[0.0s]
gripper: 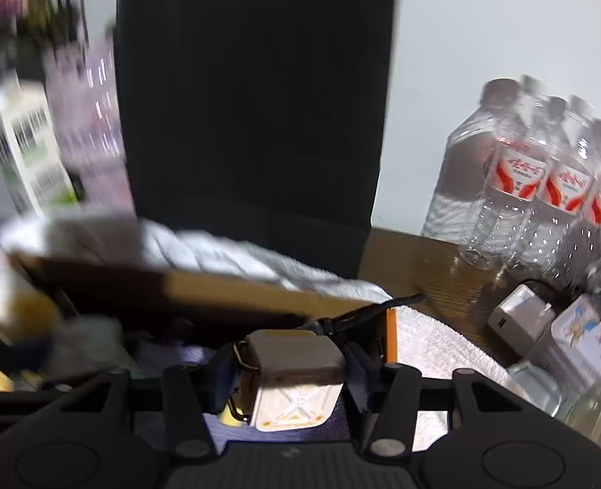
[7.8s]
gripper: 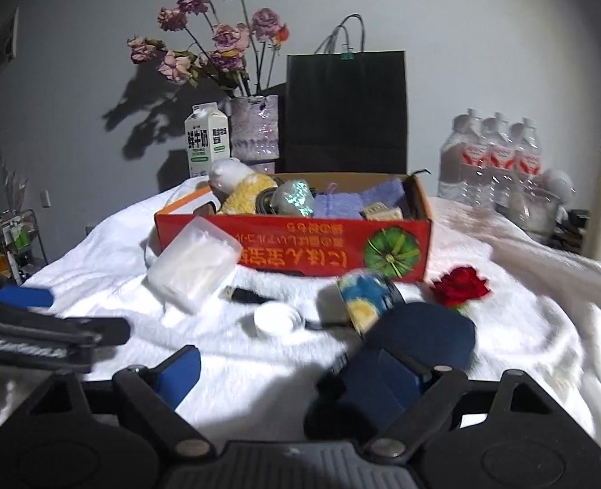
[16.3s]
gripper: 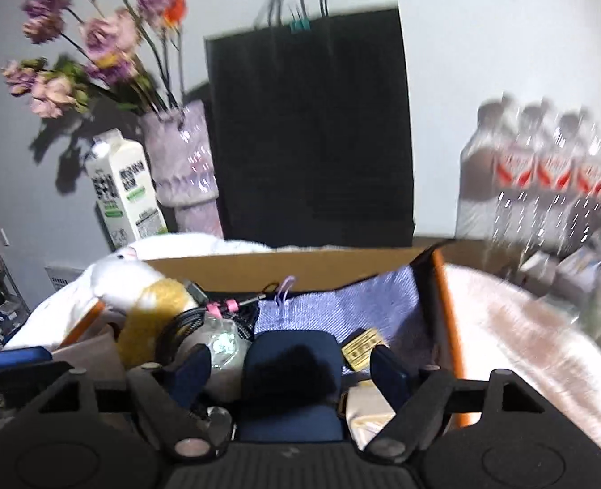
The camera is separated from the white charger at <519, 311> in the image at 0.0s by 26.2 cm.
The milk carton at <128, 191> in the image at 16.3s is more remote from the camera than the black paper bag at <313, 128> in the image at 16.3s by 7.1 cm.
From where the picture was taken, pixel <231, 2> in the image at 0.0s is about 20.5 cm away.
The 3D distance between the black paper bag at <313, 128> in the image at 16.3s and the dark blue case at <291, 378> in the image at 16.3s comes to 28.1 cm.
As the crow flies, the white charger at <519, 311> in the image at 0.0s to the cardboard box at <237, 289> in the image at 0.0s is 25.7 cm.
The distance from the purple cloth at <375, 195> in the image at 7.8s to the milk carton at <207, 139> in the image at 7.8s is 38.8 cm.
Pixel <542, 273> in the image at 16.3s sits 31.8 cm from the camera.
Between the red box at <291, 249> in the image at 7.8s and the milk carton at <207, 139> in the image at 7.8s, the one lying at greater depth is the milk carton.
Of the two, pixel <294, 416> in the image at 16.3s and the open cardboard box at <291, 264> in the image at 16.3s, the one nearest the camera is pixel <294, 416> in the image at 16.3s.
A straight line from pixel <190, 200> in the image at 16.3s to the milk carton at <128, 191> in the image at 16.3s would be 9.8 cm long.
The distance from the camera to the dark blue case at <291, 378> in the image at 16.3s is 20.3 cm.
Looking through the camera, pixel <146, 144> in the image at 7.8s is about 94.1 cm away.
